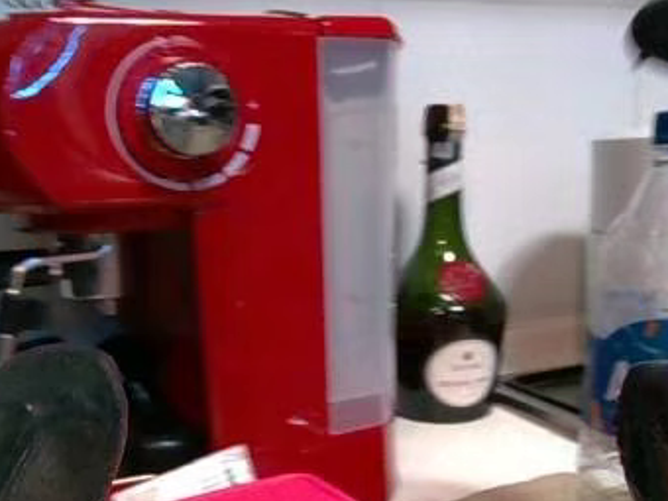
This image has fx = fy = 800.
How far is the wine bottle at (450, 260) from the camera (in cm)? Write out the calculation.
True span ~ 23.2 cm
Opposite edges: (450, 107), (450, 423)
Apparent span = 423 - 107 = 316 px
Depth = focal length * true span / apparent span = 800 * 23.2 / 316 = 58.7 cm
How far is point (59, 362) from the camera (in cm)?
8.6
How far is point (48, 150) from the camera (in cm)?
36.5
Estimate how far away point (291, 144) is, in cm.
40.6
